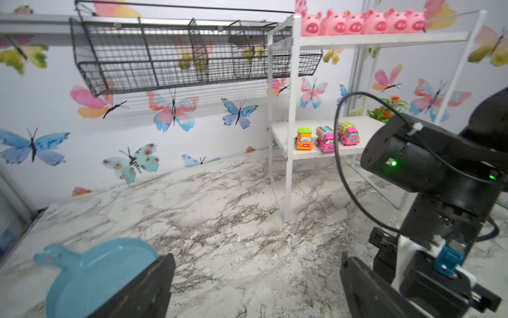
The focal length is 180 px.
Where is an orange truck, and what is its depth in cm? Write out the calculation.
Location: (304, 139)
Edge pixels: (304, 127), (304, 149)
Span in the image = 149 - 127 = 22 px
Actual span ≈ 3.9 cm
Distance = focal length · actual span / span in the image = 180 · 3.9 / 22 = 31.9 cm
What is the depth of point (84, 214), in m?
0.447
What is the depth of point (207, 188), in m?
0.518
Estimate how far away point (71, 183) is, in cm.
50.7
